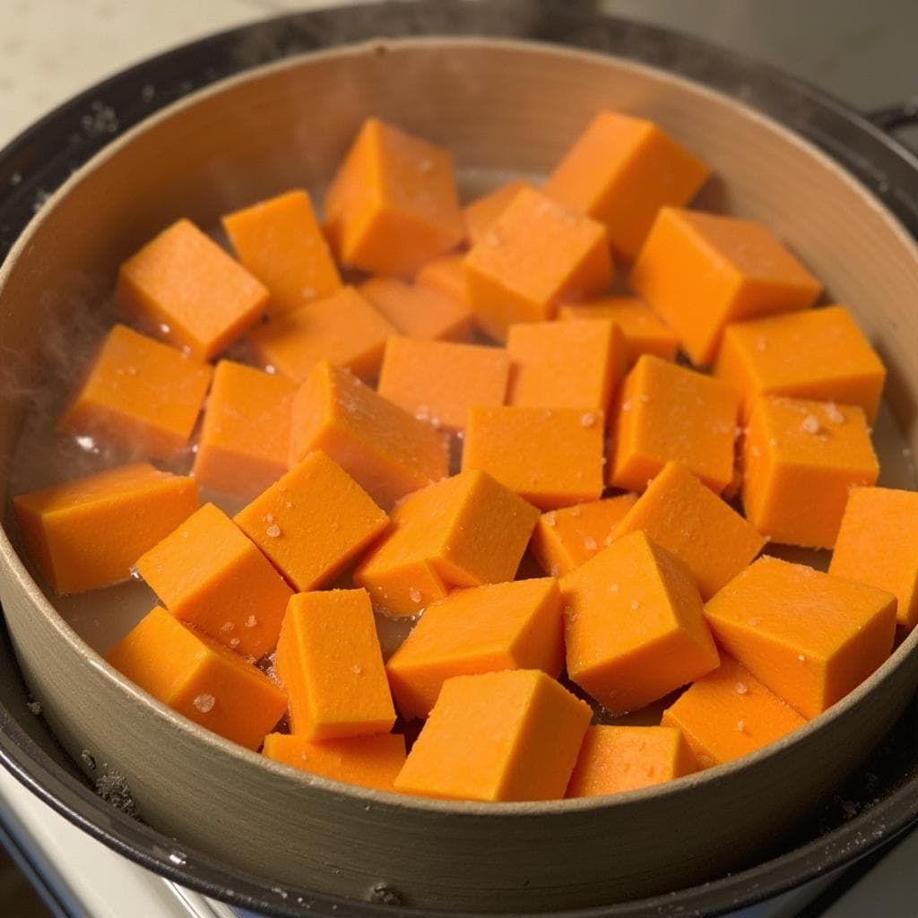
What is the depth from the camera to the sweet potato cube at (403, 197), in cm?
70.4
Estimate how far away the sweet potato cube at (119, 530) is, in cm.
63.2
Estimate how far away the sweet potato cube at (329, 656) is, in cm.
60.2
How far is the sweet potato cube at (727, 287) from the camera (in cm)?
68.8
